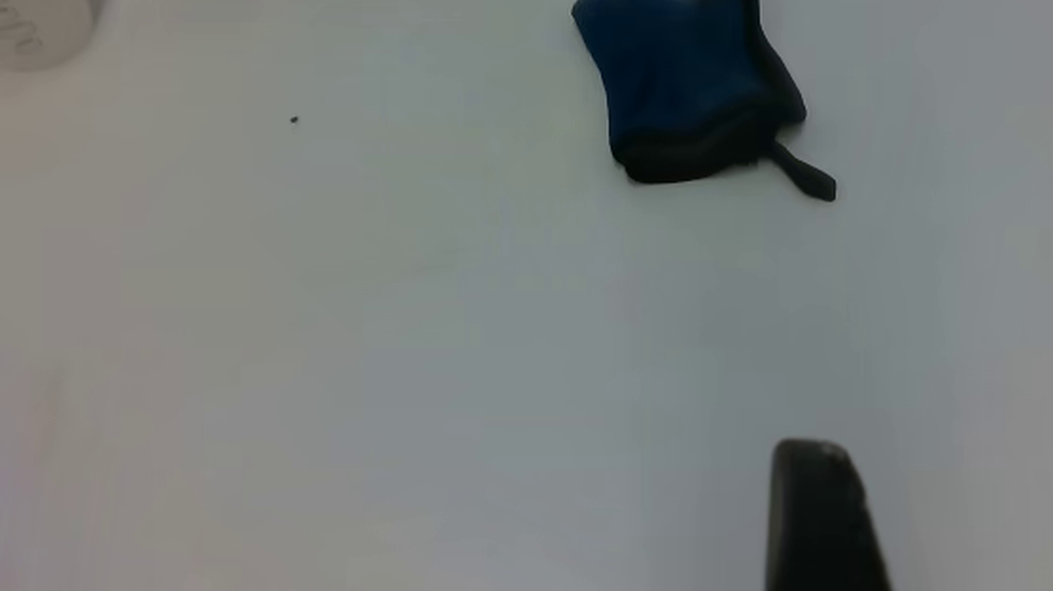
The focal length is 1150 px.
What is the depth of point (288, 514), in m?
0.484
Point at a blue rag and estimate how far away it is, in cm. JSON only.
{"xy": [700, 91], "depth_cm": 57.4}
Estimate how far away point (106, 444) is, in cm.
50.4
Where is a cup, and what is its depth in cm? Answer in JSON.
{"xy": [44, 2], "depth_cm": 58.3}
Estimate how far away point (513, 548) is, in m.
0.473
